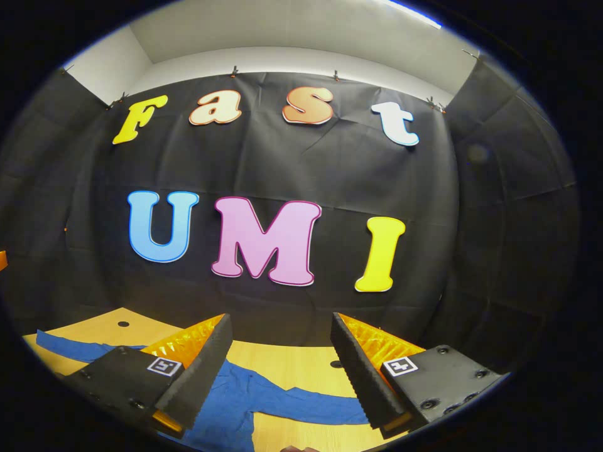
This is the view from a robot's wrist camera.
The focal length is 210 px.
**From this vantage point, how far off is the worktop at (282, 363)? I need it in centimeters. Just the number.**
52.5

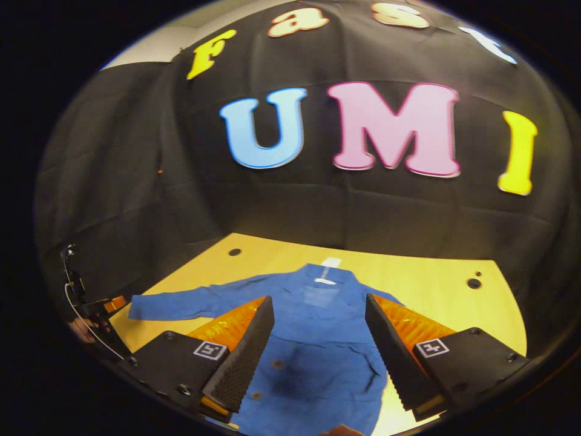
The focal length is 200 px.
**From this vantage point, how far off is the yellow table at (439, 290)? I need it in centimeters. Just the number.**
37.9

